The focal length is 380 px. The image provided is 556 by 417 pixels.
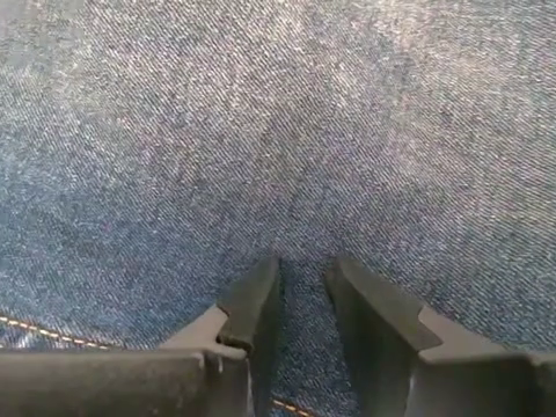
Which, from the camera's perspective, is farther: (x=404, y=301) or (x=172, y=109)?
(x=172, y=109)

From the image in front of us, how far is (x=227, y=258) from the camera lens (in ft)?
0.346

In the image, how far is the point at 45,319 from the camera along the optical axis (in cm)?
10.4

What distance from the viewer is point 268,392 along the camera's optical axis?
8.7cm

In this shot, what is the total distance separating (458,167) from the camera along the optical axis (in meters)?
0.106

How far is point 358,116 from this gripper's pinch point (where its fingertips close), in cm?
4.8

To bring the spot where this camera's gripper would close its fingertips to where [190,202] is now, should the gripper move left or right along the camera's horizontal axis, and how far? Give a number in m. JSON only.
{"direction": "left", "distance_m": 0.033}

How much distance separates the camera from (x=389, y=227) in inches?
4.08

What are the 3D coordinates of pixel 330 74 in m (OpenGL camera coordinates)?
(0.016, 0.040, -0.112)

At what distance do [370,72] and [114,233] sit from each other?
3.49 inches

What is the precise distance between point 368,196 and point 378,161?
11mm

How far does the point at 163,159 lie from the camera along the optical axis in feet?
0.363

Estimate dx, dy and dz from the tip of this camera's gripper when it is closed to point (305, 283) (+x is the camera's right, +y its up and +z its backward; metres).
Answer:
(-0.001, -0.001, 0.006)

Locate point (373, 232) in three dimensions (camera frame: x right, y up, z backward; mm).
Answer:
(26, -7, -104)

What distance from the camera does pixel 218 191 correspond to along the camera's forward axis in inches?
4.26

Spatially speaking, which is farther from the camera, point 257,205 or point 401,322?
point 257,205

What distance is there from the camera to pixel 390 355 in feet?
0.229

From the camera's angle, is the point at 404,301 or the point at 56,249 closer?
the point at 404,301

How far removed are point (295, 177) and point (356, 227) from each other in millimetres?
22

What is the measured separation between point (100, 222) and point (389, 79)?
95 mm

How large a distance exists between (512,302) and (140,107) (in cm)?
11.8

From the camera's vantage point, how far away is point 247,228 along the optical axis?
10.6 cm

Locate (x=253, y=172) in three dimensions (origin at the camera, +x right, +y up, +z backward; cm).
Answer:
(-0.7, 1.1, -10.8)

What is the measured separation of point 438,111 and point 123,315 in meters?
0.107
